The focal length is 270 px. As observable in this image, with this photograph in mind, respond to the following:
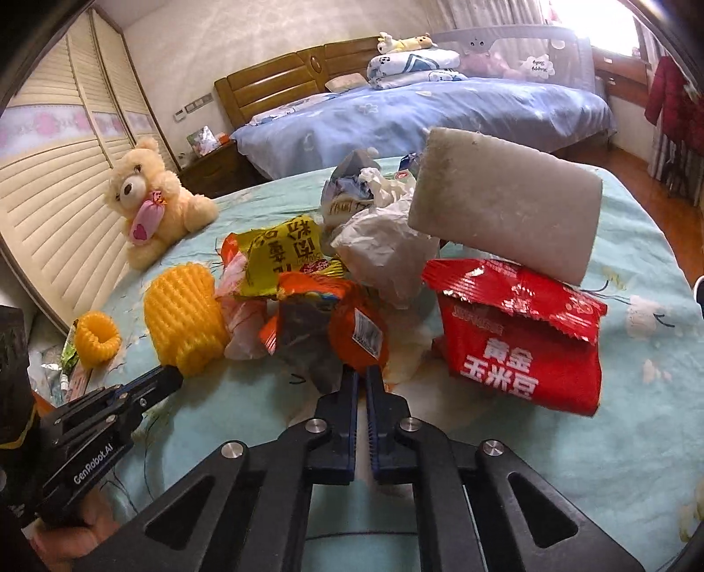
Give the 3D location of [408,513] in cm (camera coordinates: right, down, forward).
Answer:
(2.0, 8.5, 8.7)

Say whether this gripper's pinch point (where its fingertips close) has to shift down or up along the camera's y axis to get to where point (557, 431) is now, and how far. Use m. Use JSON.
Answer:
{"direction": "down", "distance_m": 0.020}

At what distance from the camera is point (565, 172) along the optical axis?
7.6 cm

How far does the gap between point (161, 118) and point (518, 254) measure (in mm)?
2485

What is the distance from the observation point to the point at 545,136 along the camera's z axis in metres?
0.588

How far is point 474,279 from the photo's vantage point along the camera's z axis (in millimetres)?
92

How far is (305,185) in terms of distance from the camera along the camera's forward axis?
0.361 metres

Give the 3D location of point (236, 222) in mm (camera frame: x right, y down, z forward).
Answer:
(-173, -115, 344)

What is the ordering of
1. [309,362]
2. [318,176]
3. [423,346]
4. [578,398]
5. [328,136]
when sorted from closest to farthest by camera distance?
[578,398] → [309,362] → [423,346] → [318,176] → [328,136]

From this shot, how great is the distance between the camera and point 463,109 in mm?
466

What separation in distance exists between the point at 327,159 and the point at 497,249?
0.406 m

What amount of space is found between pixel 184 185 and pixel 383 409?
2.178 m

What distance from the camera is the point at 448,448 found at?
0.067m

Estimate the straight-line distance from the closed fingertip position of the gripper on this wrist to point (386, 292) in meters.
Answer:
0.044

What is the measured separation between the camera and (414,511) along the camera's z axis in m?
0.087

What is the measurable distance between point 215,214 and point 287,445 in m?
0.429

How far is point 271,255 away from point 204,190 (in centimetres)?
206.6

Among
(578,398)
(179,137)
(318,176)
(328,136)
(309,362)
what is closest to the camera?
(578,398)

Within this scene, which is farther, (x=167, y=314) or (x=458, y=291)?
(x=167, y=314)

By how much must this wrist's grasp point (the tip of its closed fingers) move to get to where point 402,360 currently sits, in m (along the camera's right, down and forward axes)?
(0.021, -0.007, 0.011)

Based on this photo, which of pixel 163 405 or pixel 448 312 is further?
pixel 163 405

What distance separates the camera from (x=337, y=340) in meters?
0.108

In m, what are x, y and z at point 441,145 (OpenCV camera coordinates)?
(0.033, -0.064, 0.093)

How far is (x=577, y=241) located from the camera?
0.080 m

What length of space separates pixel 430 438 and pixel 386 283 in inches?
2.90

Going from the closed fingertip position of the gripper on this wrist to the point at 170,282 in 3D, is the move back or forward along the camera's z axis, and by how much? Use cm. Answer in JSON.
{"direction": "forward", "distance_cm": 2.2}
